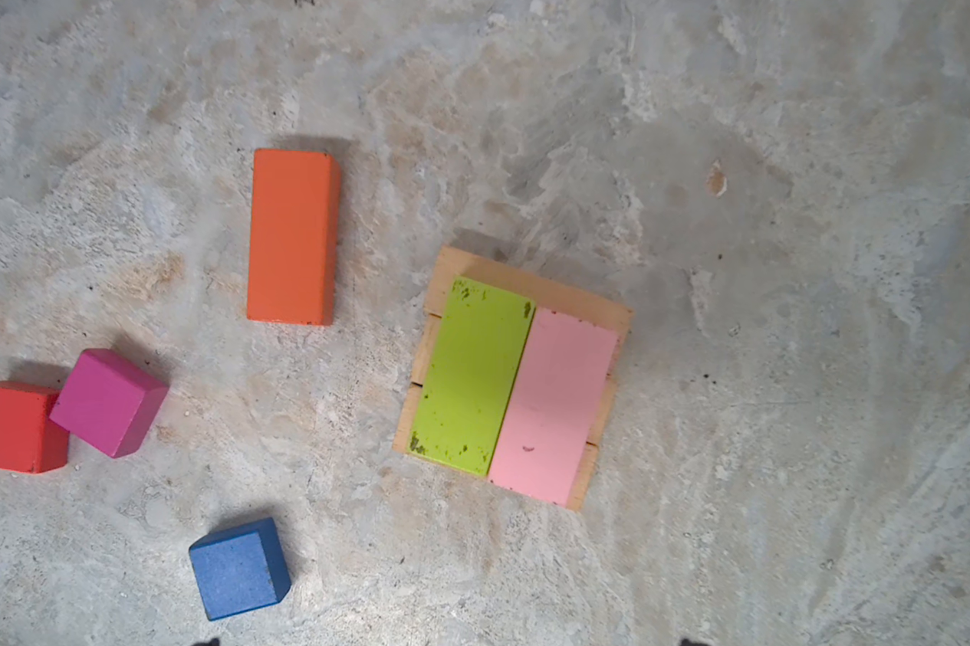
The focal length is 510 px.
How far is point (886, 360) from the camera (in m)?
0.20
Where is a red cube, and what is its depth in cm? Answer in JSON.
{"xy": [19, 441], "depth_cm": 20.3}
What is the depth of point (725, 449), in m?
0.21
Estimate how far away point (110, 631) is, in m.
0.22
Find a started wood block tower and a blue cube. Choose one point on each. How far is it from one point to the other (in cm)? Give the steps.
Started wood block tower: pixel (509, 399), depth ≈ 17.9 cm
Blue cube: pixel (238, 562), depth ≈ 20.3 cm
Gap across the image ≈ 11.9 cm
Depth gap = 20.3 − 17.9 = 2.4 cm
Total distance = √(gap across the image² + depth gap²) = √(11.9² + 2.4²) = 12.1 cm
